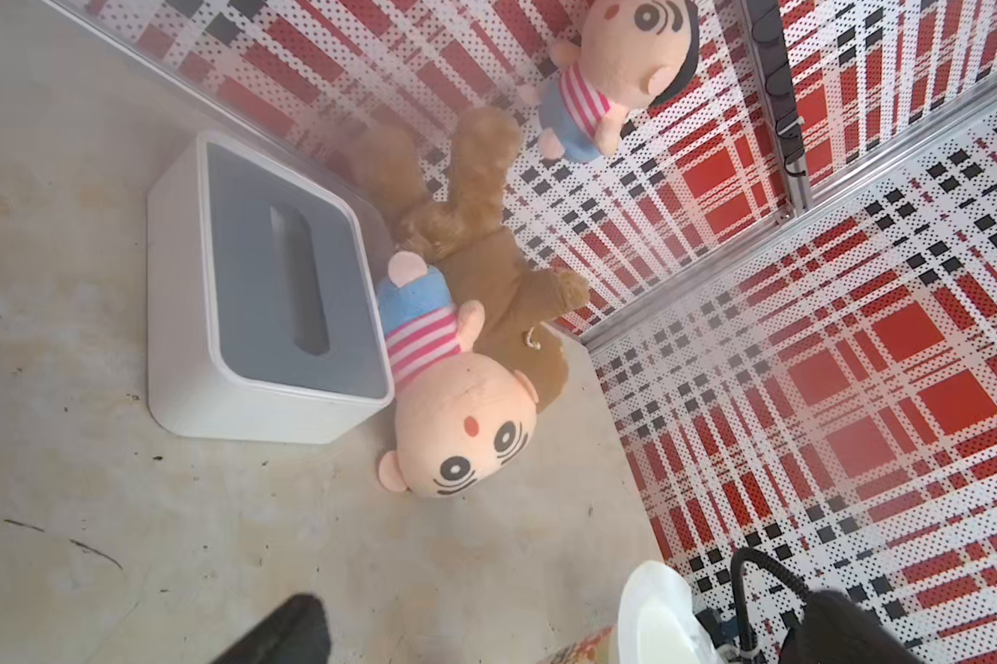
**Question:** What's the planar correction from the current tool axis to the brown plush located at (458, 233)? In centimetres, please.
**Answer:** Left 9.2 centimetres and down 4.0 centimetres

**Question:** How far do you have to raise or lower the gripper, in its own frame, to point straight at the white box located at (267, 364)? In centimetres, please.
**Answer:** Down 5.6 centimetres

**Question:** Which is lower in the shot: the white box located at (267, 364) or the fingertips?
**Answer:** The fingertips

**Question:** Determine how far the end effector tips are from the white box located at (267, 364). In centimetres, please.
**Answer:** Roughly 25.5 centimetres

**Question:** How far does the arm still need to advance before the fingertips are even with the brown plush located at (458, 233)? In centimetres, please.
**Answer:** Roughly 37.3 centimetres

